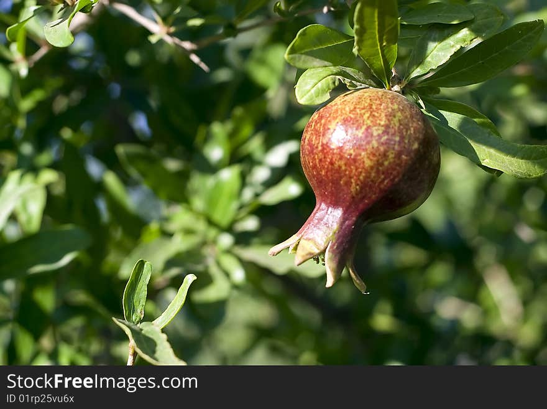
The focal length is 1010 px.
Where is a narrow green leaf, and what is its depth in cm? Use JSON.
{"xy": [489, 56], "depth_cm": 43.9}
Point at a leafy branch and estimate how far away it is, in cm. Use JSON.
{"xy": [149, 330], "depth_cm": 40.4}
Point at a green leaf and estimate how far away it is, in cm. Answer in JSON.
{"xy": [451, 40], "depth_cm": 43.6}
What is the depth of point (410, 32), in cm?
45.1
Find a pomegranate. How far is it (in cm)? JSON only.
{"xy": [360, 172], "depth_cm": 40.4}
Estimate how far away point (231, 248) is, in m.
0.649
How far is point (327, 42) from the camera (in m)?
0.423
